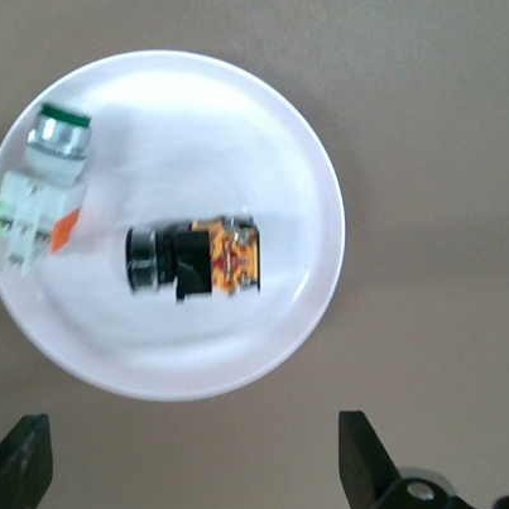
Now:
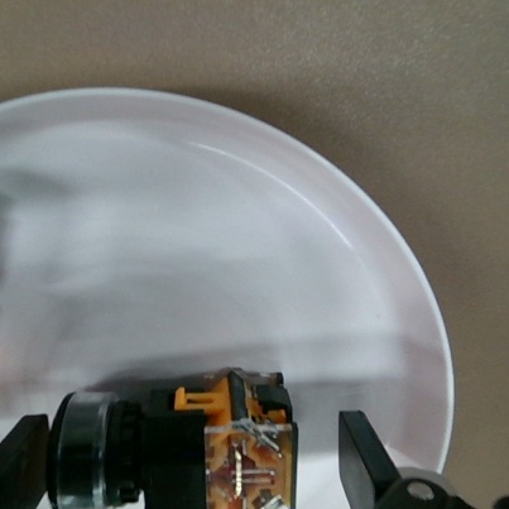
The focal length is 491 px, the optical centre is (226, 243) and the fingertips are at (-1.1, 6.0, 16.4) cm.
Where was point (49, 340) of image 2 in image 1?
[116, 203]
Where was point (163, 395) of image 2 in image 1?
[185, 225]
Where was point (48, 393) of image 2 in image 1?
[115, 236]
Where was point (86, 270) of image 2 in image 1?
[138, 158]
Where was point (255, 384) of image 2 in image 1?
[237, 219]
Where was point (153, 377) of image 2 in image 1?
[178, 220]
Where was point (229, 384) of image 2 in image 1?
[222, 220]
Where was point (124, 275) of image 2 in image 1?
[160, 161]
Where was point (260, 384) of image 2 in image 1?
[240, 220]
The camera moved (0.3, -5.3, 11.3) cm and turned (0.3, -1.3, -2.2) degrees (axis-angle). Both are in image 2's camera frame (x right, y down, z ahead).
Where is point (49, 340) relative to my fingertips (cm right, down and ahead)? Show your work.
Same point in image 1: (116, 203)
Lens distortion: small
Without the rotation = (116, 203) rotated by (-0.3, 1.3, 2.2) degrees = (129, 202)
Parallax in y = 202 - 340 = -138 px
Pixels from centre = 202 - 243 = -41 px
Depth = (focal length * move down - pixels from centre * move ahead) / parallax = (491 * (-5.3) - (-41) * 11.3) / (-138) = (-2602.3 - (-463.3)) / (-138) = -2139 / (-138) = 15.5 cm
Right of the camera = (x - centre x) * depth / focal length = (49 - 226) * 15.5 / 491 = -5.6 cm
Down from the camera = (y - centre y) * depth / focal length = (340 - 243) * 15.5 / 491 = 3.1 cm
From the fingertips = (right, down, depth) - fingertips = (-5.6, 3.1, 15.5) - (-1.1, 6.0, 16.4) = (-4.5, -2.9, -0.9) cm
Is that point where the fingertips would close? no
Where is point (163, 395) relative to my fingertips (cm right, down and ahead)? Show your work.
Same point in image 1: (185, 225)
Lens distortion: small
Without the rotation = (185, 225) rotated by (-0.3, 1.3, 2.2) degrees = (197, 226)
Parallax in y = 226 - 395 = -169 px
Pixels from centre = 226 - 243 = -17 px
Depth = (focal length * move down - pixels from centre * move ahead) / parallax = (491 * (-5.3) - (-17) * 11.3) / (-169) = (-2602.3 - (-192.1)) / (-169) = -2410.2 / (-169) = 14.3 cm
Right of the camera = (x - centre x) * depth / focal length = (163 - 226) * 14.3 / 491 = -1.8 cm
Down from the camera = (y - centre y) * depth / focal length = (395 - 243) * 14.3 / 491 = 4.4 cm
From the fingertips = (right, down, depth) - fingertips = (-1.8, 4.4, 14.3) - (-1.1, 6.0, 16.4) = (-0.7, -1.6, -2.1) cm
Is that point where the fingertips would close? maybe
